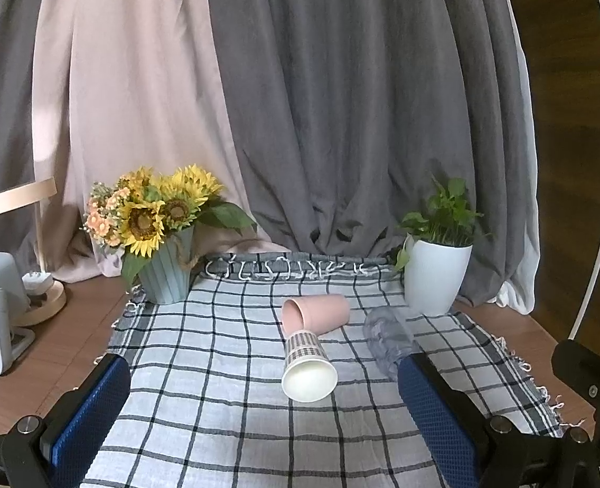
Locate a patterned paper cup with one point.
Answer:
(306, 367)

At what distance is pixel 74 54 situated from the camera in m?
0.517

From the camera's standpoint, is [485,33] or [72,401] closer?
[72,401]

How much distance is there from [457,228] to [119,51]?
79.5 centimetres

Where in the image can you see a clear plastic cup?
[386,337]

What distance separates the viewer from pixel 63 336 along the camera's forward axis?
480 mm

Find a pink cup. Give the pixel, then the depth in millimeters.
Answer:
(315, 313), 523 millimeters

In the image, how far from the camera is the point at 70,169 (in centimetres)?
66.6

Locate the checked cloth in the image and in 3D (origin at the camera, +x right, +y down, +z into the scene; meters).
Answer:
[246,440], at (-0.058, 0.233, 0.333)

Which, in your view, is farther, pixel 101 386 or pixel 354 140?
pixel 354 140

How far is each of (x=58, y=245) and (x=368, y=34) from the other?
89.5cm

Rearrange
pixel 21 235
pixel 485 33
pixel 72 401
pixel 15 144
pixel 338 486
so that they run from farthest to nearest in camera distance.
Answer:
pixel 21 235, pixel 15 144, pixel 485 33, pixel 338 486, pixel 72 401

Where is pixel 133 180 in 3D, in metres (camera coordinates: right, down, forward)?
(-0.290, -0.117, 0.514)

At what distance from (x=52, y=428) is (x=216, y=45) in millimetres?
769

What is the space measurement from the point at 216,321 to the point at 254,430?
0.265 m

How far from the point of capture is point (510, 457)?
52 millimetres

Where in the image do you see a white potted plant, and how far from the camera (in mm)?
[436, 276], 589 mm

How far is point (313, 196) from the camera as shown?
72.6 cm

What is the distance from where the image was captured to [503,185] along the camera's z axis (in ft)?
1.872

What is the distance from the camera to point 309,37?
568 millimetres

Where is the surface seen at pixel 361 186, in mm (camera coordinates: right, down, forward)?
(131, -121, 673)

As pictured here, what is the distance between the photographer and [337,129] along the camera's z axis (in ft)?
2.233

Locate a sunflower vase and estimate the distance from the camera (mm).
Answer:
[165,270], 590 mm
